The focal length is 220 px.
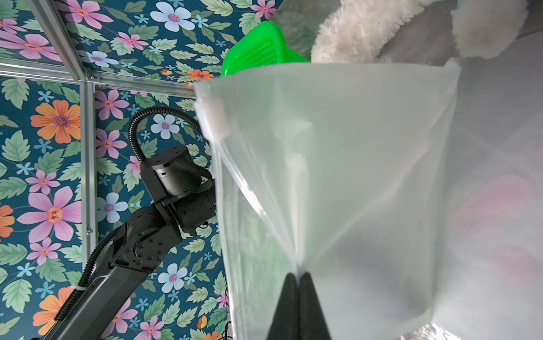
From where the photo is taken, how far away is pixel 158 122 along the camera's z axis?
0.821 m

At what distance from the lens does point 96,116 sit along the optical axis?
2.405ft

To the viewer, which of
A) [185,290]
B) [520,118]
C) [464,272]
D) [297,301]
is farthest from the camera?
[185,290]

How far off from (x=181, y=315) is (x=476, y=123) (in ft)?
3.219

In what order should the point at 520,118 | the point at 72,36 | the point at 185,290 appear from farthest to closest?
the point at 185,290 > the point at 72,36 > the point at 520,118

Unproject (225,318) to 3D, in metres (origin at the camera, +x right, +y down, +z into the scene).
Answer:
(-0.176, 0.554, 0.911)

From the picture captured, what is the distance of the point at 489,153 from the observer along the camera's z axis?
170 mm

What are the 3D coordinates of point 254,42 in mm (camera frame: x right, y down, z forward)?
(-25, -188, 339)

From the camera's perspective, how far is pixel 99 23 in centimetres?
51.7

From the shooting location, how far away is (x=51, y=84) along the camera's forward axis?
67.5 cm

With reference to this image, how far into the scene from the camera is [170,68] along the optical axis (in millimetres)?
707

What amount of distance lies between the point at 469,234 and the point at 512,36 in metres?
0.155

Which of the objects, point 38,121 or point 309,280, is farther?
point 38,121

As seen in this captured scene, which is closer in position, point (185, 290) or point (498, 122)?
point (498, 122)

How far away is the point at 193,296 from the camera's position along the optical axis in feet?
2.808

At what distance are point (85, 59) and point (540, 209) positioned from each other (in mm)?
924

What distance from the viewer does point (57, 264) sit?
0.679 meters

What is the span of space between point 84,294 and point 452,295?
44.3 cm

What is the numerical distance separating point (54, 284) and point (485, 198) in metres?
0.969

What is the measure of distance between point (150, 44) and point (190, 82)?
21.5 centimetres

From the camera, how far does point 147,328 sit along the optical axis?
78.6 cm

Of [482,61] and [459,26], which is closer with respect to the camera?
[459,26]

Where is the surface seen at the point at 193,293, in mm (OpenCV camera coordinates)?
(-284, 428, 858)
